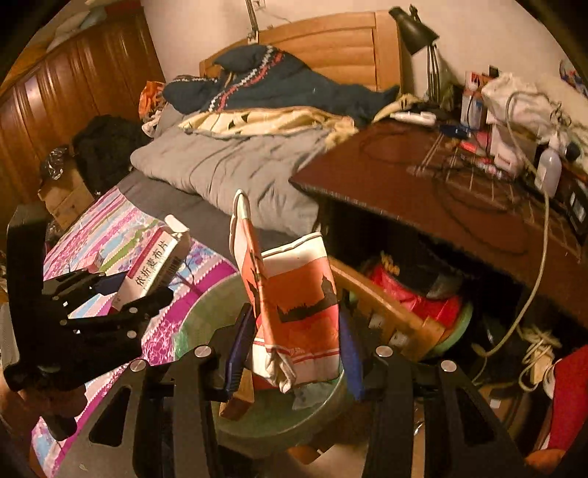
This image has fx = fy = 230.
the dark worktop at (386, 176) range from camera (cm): 37.0
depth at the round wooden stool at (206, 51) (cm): not in frame
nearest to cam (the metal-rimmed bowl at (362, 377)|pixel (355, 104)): no metal-rimmed bowl in view
